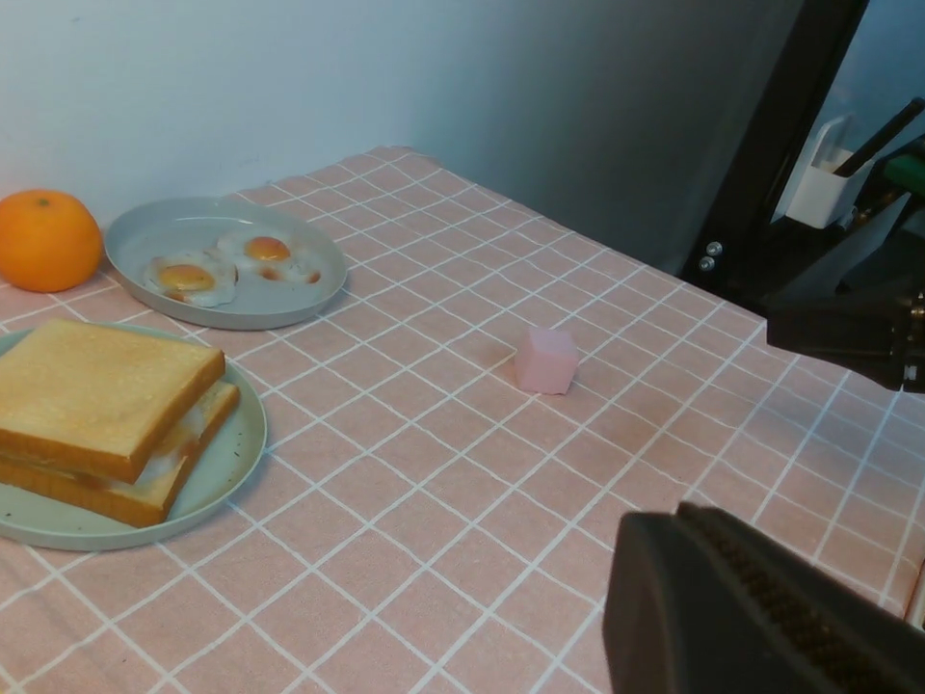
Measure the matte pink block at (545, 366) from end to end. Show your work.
Physical span: about 5.2 cm
Edges: (542, 393), (550, 329)
Span in pixels = sqrt((550 - 542)^2 + (393 - 329)^2) = 64 px
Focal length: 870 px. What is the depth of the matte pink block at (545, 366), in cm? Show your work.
Distance from the camera = focal length * physical span / span in pixels = 870 * 5.2 / 64 = 70.7 cm
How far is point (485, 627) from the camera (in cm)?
46.2
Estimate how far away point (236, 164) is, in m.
0.794
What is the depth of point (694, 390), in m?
0.737
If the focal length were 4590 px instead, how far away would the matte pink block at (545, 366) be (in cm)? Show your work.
Distance from the camera = focal length * physical span / span in pixels = 4590 * 5.2 / 64 = 372.9 cm
